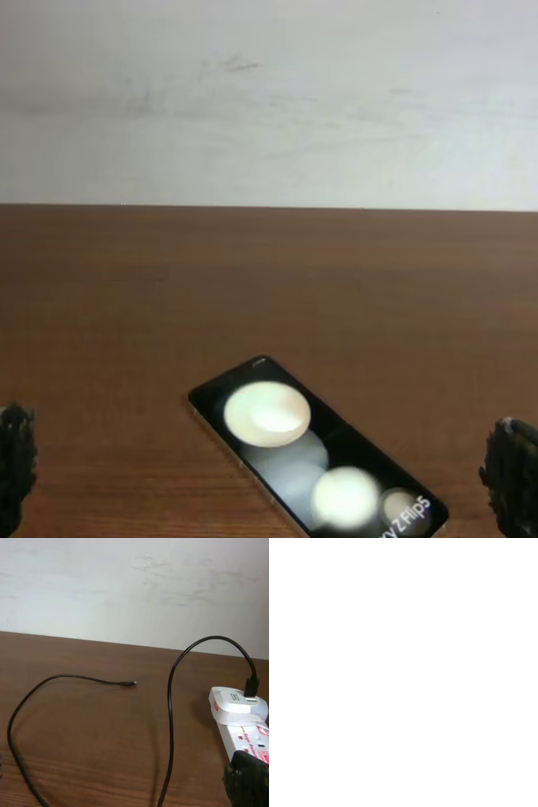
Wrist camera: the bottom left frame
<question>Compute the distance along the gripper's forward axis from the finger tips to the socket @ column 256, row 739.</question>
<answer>17.9 cm.</answer>
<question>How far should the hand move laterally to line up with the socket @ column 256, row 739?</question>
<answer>Right 18.3 cm.</answer>
